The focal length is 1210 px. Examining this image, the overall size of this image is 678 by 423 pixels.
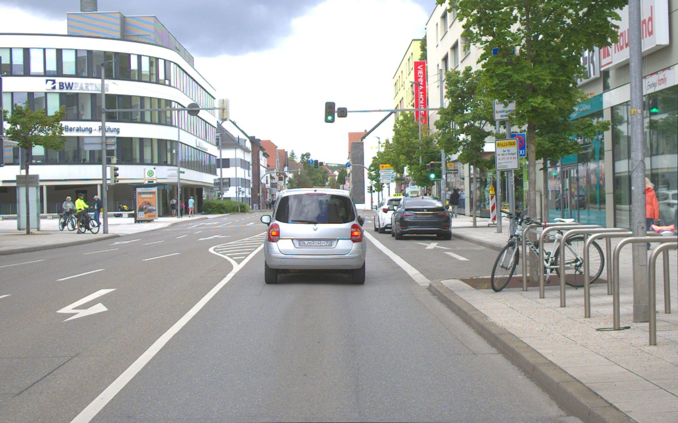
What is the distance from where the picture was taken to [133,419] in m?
8.09

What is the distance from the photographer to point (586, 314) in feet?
44.2

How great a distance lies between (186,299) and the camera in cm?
1701

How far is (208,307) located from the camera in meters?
15.8

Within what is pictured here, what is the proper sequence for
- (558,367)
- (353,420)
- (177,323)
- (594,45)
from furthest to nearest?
(594,45) → (177,323) → (558,367) → (353,420)

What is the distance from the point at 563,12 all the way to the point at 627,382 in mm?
9347

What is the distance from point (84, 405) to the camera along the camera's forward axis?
8542mm

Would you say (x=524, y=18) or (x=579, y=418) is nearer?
(x=579, y=418)

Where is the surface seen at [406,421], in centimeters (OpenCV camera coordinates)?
(47, 143, 811)

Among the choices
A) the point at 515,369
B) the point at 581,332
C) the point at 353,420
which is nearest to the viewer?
the point at 353,420

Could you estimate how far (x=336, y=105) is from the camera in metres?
59.9

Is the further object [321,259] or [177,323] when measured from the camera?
[321,259]

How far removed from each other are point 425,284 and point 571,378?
10769mm

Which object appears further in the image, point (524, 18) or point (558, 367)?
point (524, 18)

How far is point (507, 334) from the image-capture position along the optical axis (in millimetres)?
11998

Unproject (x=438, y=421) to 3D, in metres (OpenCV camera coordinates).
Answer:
(0.69, 1.45, 8.20)

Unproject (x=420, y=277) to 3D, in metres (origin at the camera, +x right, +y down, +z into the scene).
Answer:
(1.50, 1.24, 21.58)

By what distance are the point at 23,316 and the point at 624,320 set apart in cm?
748

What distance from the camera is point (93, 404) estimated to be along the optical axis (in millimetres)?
8571

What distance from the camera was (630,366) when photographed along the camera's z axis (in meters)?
9.63

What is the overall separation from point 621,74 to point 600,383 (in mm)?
26720

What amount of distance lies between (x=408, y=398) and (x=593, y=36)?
378 inches

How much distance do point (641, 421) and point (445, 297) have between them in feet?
32.7
